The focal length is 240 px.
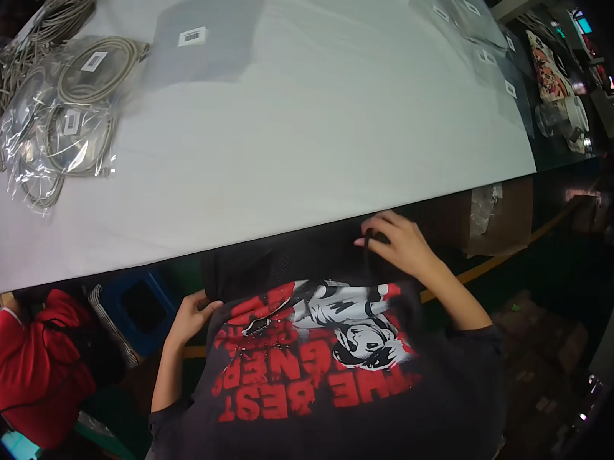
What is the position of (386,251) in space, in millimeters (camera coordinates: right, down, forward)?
(112, 30, 317)

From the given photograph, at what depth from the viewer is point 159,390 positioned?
27.5cm

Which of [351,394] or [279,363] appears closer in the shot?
[351,394]

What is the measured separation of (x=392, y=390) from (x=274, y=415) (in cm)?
11.7

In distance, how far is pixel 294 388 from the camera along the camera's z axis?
0.201m

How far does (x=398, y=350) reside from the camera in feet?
0.733

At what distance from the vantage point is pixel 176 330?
1.063ft

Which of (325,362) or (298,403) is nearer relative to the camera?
(298,403)

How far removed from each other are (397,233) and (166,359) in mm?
415

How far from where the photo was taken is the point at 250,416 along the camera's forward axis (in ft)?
0.568

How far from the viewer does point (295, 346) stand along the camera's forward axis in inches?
9.66

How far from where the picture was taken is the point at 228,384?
0.214 metres

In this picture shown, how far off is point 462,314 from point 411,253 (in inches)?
4.90

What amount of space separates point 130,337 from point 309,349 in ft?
2.309

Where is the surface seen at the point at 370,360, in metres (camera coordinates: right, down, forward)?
(0.070, 0.139, 0.217)

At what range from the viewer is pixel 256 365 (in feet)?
0.736

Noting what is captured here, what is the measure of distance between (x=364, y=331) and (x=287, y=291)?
0.400ft

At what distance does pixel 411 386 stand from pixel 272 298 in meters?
0.223

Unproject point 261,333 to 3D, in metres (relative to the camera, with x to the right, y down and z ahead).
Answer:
(-0.061, 0.145, 0.300)

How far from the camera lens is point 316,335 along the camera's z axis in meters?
0.259
